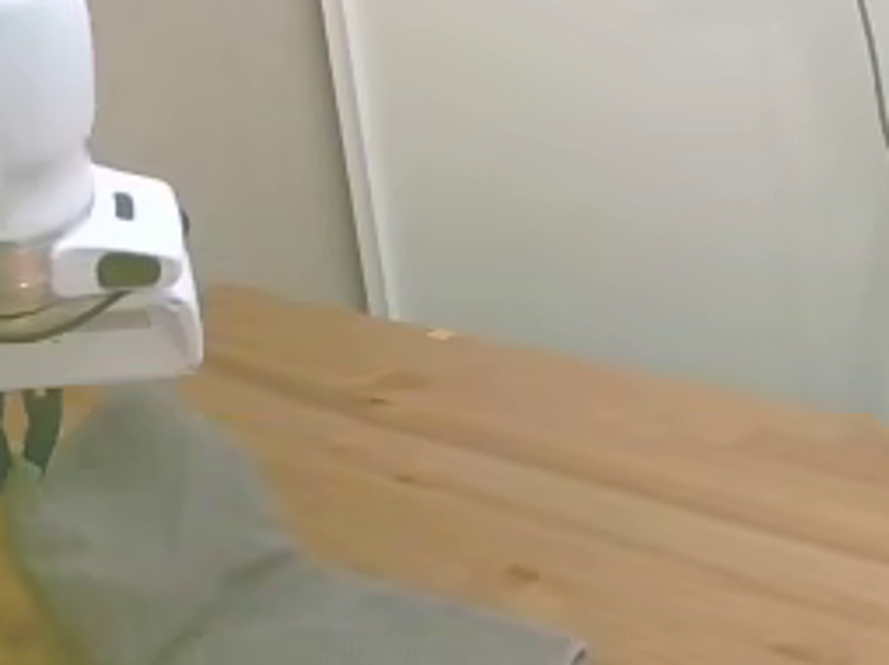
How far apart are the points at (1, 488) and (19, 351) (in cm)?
11.2
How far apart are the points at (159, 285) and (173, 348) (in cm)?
5.3
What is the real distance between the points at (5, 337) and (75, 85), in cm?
16.4
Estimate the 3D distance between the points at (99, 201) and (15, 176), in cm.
7.4
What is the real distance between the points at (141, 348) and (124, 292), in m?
0.05
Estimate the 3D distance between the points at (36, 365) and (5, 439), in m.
0.06
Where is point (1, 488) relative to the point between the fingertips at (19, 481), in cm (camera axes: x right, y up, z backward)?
-0.5, 0.0, 1.6
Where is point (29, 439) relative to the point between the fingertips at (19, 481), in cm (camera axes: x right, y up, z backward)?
1.5, 3.2, 3.2
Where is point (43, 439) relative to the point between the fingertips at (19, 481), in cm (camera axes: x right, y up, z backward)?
2.2, 3.1, 3.0
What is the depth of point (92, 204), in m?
0.68
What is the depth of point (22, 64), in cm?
59.8
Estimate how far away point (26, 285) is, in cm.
66.4
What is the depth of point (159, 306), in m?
0.72
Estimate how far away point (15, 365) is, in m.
0.72
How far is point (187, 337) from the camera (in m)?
0.74
